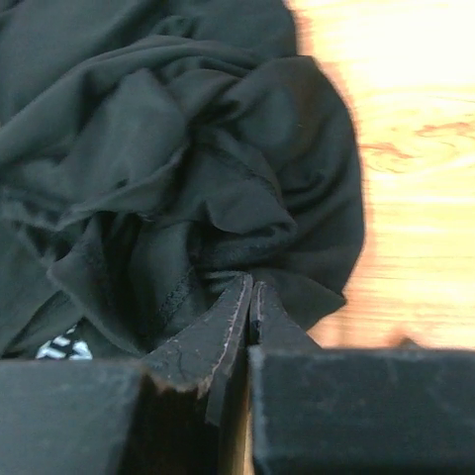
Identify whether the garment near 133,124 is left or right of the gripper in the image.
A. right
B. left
B.
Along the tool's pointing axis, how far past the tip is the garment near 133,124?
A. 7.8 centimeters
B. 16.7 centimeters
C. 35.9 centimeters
A.
